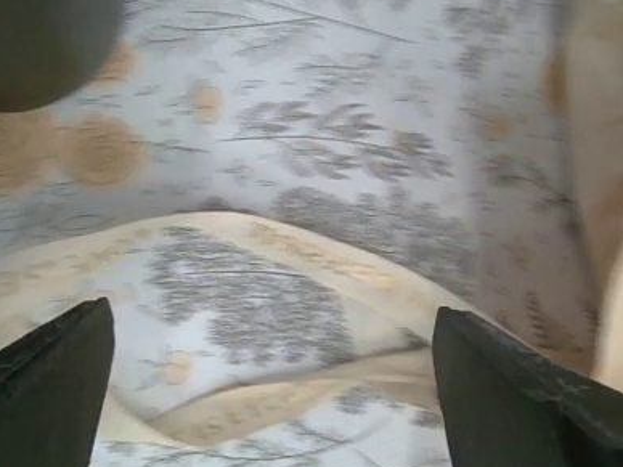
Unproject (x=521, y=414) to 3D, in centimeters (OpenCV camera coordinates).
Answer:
(2.9, 2.5, 9.8)

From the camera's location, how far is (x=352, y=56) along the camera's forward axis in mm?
322

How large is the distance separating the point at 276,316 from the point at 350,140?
8.8 cm

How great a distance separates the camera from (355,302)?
323 mm

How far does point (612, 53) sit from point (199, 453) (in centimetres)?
26.4

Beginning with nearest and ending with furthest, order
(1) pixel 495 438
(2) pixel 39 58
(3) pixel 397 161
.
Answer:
(1) pixel 495 438, (2) pixel 39 58, (3) pixel 397 161

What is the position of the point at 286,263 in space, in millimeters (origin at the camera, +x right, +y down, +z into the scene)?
(-12, 14, 312)

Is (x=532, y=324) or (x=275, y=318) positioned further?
(x=532, y=324)

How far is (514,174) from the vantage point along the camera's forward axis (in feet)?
1.15

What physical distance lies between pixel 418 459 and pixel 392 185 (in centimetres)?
13.3

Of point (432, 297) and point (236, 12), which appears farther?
point (432, 297)

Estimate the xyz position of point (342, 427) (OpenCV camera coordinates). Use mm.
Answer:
(14, 90, 321)

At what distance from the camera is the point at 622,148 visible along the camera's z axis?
0.34 m

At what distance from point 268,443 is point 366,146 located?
0.14m

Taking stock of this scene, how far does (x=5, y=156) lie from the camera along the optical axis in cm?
27.4

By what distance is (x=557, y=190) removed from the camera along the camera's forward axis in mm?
358

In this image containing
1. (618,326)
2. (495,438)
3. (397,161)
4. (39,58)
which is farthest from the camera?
(397,161)

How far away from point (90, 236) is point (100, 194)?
18mm

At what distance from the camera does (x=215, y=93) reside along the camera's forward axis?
30.2 cm

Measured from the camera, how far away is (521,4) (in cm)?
35.1

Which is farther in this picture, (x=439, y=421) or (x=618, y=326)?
(x=439, y=421)

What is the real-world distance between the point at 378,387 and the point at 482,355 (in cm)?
21.9

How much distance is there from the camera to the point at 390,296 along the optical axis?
0.33 meters
